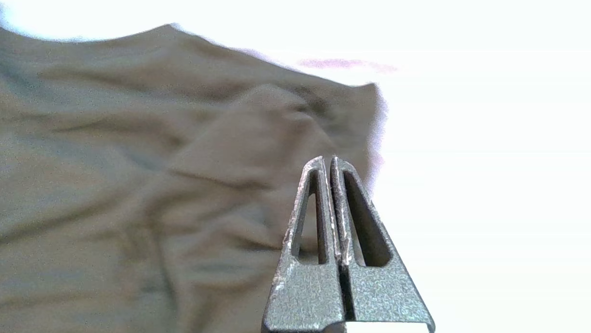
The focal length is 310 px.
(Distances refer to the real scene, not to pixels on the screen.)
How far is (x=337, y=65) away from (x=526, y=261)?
0.550 feet

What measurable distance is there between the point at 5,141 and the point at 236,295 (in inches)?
8.39

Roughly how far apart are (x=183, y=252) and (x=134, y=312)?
0.049 meters

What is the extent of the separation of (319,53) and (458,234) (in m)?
0.146

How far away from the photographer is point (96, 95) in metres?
0.227

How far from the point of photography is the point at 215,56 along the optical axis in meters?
0.215

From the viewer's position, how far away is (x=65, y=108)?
22.8cm

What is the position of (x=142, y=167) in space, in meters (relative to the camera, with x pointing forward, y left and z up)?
(0.215, 0.106, -0.001)

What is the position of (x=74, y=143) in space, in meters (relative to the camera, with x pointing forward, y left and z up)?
(0.225, 0.160, 0.017)

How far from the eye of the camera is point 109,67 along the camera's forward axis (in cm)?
22.7

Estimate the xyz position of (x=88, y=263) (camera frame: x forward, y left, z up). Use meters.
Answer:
(0.207, 0.138, -0.065)

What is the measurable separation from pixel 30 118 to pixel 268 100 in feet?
0.598

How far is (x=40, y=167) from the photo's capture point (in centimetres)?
22.5

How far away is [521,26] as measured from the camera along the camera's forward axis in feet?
0.593

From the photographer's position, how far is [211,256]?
197 millimetres

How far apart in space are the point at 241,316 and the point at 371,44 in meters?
0.189

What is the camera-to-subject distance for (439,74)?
19.8cm

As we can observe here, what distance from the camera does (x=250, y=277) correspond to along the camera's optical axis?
19.0 centimetres
